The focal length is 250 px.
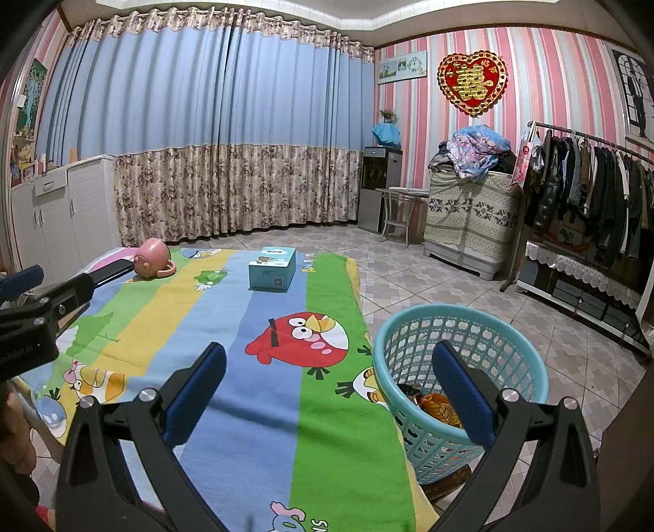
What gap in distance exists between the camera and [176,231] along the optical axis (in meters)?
2.140

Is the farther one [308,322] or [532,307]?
[532,307]

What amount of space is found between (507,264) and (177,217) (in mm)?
3056

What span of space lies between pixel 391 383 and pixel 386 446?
0.067m

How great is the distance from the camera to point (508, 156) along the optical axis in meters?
1.566

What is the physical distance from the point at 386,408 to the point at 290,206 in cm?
273.9

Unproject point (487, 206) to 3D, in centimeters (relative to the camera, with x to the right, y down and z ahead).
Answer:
(123.7, -48.1, 162.3)

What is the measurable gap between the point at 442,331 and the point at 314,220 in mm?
2723

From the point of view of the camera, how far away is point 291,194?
8.968 ft

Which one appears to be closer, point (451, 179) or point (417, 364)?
point (417, 364)

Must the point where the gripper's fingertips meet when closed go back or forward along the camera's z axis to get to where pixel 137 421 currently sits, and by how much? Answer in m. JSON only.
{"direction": "back", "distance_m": 0.083}

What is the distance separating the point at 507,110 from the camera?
5.068 feet

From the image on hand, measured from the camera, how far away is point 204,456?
14.5 centimetres

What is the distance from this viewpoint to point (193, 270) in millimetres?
490

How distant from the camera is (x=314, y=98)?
240.3cm

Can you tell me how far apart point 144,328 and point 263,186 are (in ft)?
8.074

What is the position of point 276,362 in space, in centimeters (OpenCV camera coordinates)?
(-5.9, 10.8, 27.4)

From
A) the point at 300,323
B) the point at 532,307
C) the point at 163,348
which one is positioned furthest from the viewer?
the point at 532,307

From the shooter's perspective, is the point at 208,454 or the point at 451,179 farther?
the point at 451,179

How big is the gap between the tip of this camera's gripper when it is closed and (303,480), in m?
0.125

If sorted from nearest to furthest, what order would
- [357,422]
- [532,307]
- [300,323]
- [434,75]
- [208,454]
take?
[208,454]
[357,422]
[300,323]
[532,307]
[434,75]

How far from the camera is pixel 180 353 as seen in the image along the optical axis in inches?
10.33

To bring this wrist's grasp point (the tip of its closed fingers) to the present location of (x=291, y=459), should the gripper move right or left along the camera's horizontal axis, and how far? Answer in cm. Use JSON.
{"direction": "left", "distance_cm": 3.0}

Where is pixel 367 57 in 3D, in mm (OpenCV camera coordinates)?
(537, -2874, 2504)

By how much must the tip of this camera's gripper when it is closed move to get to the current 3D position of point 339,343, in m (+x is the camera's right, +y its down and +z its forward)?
(0.014, 0.060, 0.188)

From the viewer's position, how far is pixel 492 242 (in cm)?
165.3

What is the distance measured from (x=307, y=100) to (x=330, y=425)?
9.804 ft
